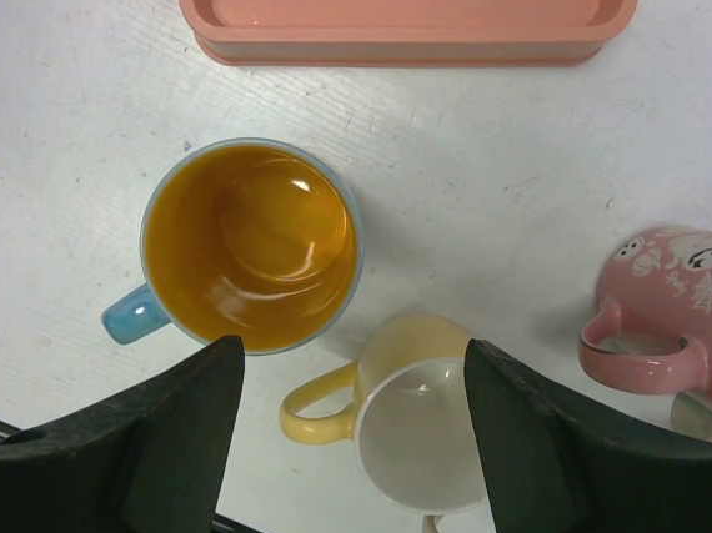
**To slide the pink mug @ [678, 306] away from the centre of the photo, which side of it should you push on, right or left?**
Left.

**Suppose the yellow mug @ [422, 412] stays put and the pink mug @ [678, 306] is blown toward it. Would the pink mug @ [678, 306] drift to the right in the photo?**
No.

